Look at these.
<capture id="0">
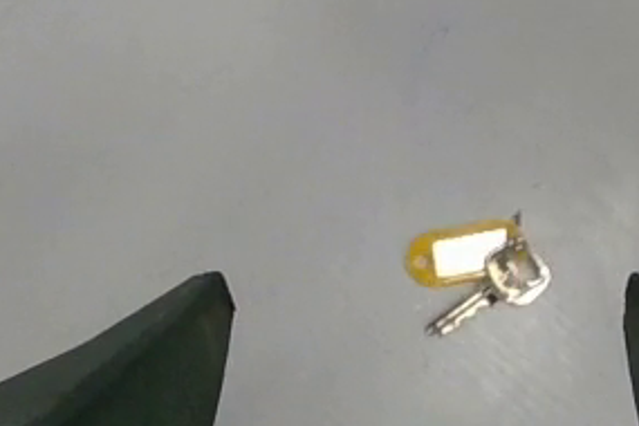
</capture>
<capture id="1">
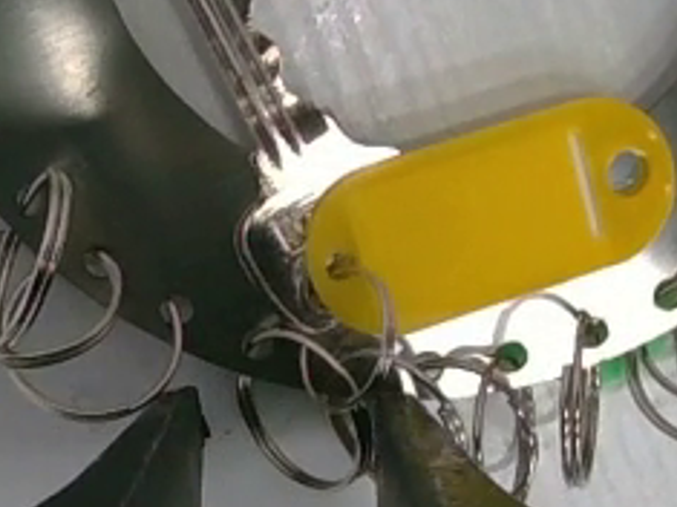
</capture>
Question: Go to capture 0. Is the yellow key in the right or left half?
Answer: right

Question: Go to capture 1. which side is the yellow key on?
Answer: right

